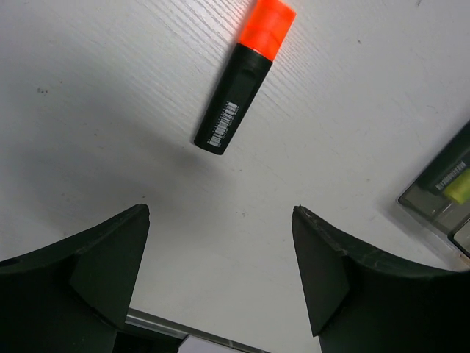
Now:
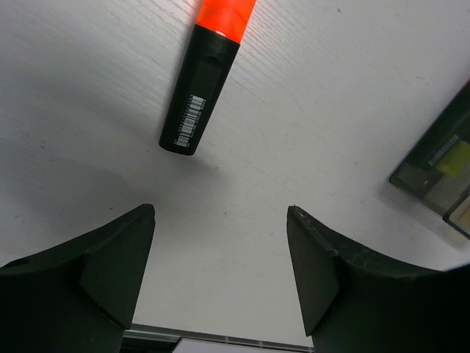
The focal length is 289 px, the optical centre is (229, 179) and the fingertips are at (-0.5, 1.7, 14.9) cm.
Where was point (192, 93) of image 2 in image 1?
[228, 99]
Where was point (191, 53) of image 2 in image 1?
[231, 66]
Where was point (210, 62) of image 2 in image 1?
[246, 75]
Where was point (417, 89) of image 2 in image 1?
[427, 117]
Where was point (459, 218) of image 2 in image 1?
[463, 239]
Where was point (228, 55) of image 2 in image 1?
[262, 70]
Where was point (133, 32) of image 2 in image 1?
[184, 46]
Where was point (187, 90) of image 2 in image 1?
[224, 97]
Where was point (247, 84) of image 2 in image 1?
[275, 98]
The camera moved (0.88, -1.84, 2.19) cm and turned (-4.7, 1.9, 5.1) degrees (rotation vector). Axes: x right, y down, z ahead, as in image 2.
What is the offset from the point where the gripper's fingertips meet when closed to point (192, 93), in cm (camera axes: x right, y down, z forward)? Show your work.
Same point in image 1: (228, 99)
Lens distortion: small
Corrected for the turn = (228, 99) rotated by (4.7, -1.9, -5.1) degrees = (210, 74)
Shift in y = 74 - 93 = -19 px
Pixels from centre = 74 - 179 = -105 px
Depth = (focal length · move down - pixels from centre · move ahead) / shift = (289 · (-1.84) - (-105) · 2.19) / (-19) = (-531.76 - (-229.95)) / (-19) = -301.81 / (-19) = 15.9 cm
Right of the camera = (x - centre x) · depth / focal length = (192 - 229) · 15.9 / 289 = -2.0 cm
Down from the camera = (y - centre y) · depth / focal length = (93 - 179) · 15.9 / 289 = -4.7 cm
From the fingertips = (right, down, depth) - fingertips = (-2.0, -4.7, 15.9) - (-0.5, 1.7, 14.9) = (-1.5, -6.4, 1.0) cm
Is that point where the fingertips would close? no
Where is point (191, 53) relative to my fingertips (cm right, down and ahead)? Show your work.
Same point in image 1: (231, 66)
Lens distortion: small
Corrected for the turn = (231, 66) rotated by (4.7, -1.9, -5.1) degrees = (210, 38)
Shift in x = 210 - 191 = 19 px
Pixels from centre = 210 - 229 = -19 px
Depth = (focal length · move right - pixels from centre · move ahead) / shift = (289 · 0.88 - (-19) · 2.19) / 19 = (254.32 - (-41.61)) / 19 = 295.93 / 19 = 15.6 cm
Right of the camera = (x - centre x) · depth / focal length = (191 - 229) · 15.6 / 289 = -2.1 cm
Down from the camera = (y - centre y) · depth / focal length = (53 - 179) · 15.6 / 289 = -6.8 cm
From the fingertips = (right, down, depth) - fingertips = (-2.1, -6.8, 15.6) - (-0.5, 1.7, 14.9) = (-1.6, -8.5, 0.7) cm
Is that point where the fingertips would close? no
